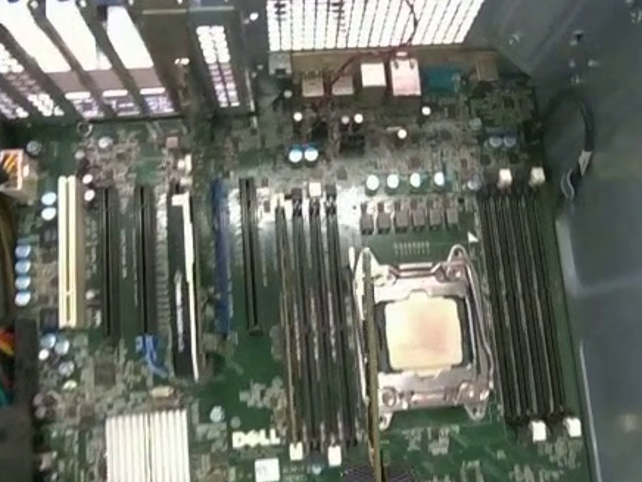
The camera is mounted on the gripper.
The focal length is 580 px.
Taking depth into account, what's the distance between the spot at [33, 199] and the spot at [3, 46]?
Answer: 9.7 cm
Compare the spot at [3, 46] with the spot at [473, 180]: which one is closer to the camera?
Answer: the spot at [3, 46]
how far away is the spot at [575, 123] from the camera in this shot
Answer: 32.7 cm
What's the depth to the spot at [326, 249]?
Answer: 34.9 cm
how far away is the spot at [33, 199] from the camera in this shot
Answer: 34.6 cm
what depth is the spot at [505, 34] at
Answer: 31.5 cm
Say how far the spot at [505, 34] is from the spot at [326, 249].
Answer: 15.5 cm
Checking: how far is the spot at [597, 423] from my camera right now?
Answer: 32.0 cm
